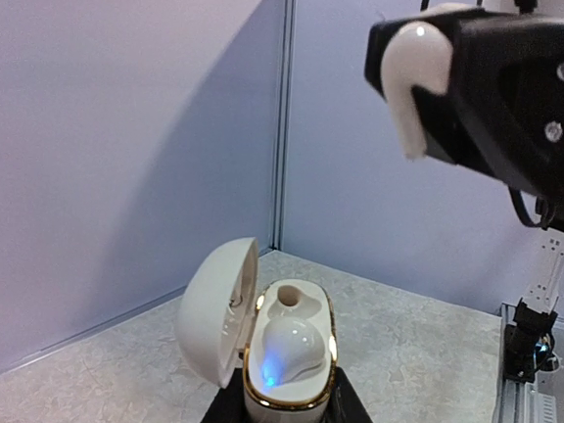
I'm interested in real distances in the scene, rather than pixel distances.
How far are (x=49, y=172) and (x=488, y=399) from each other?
0.859 m

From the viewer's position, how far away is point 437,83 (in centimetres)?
6.1

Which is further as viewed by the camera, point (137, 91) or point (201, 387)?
point (137, 91)

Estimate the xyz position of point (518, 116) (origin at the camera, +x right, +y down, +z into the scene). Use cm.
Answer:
(7.8, -3.1, 8.7)

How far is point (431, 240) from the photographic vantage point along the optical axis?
2.694 feet

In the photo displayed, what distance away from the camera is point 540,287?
454 mm

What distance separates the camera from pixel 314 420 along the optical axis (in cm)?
7.1

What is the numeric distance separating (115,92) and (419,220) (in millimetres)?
777

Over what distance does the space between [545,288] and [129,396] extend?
0.719 m

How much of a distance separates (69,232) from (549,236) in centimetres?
82.5

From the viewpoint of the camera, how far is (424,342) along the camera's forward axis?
2.009ft

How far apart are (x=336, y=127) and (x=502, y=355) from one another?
725 millimetres

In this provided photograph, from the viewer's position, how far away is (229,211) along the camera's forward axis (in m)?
0.908

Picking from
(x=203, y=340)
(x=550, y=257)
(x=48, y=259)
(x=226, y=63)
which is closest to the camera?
(x=203, y=340)

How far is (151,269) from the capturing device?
2.352 feet

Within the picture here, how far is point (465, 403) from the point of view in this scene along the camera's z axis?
0.437 meters

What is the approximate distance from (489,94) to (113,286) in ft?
2.379

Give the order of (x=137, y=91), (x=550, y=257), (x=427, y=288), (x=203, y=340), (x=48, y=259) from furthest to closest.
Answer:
1. (x=427, y=288)
2. (x=137, y=91)
3. (x=48, y=259)
4. (x=550, y=257)
5. (x=203, y=340)

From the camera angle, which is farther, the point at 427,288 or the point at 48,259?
the point at 427,288

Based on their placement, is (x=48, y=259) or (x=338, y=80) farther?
(x=338, y=80)

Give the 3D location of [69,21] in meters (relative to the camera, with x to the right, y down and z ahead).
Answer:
(-0.372, -0.331, 0.434)

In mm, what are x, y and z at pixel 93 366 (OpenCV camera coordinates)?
(-334, 275, 482)

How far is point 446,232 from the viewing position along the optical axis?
31.26 inches
